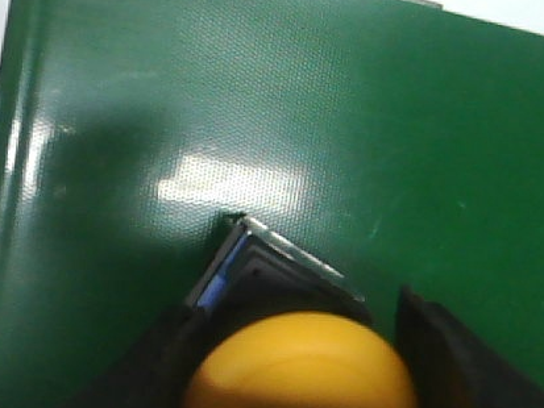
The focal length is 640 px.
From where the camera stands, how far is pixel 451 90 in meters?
0.182

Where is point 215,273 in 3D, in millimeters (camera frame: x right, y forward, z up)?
(-12, 139, -15)

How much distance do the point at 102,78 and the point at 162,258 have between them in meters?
0.048

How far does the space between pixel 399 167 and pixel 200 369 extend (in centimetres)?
9.2

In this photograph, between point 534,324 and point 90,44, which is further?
point 534,324

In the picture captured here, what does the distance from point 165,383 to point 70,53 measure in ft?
0.316

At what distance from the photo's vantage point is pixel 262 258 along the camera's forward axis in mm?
139

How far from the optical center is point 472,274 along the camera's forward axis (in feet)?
0.615

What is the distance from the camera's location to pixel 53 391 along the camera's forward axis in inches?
6.47

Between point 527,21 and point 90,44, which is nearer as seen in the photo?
point 90,44

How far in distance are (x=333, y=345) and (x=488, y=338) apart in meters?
0.098

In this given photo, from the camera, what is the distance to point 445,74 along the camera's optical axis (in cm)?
18.2

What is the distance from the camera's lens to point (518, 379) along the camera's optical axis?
0.092 m

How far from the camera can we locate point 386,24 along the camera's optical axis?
177 mm

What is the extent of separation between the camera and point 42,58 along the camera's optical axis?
0.524 ft

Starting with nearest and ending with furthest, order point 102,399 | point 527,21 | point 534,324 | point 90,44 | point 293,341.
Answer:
point 102,399 < point 293,341 < point 90,44 < point 534,324 < point 527,21

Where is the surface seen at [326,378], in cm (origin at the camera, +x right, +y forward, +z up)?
(0.9, 10.5, -2.8)

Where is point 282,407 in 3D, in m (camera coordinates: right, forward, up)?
(0.002, 0.104, -0.033)

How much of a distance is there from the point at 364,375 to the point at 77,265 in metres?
0.087

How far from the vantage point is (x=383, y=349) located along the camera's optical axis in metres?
0.112

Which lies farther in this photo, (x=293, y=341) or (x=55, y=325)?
(x=55, y=325)

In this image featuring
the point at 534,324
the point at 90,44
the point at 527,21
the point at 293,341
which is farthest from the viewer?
the point at 527,21
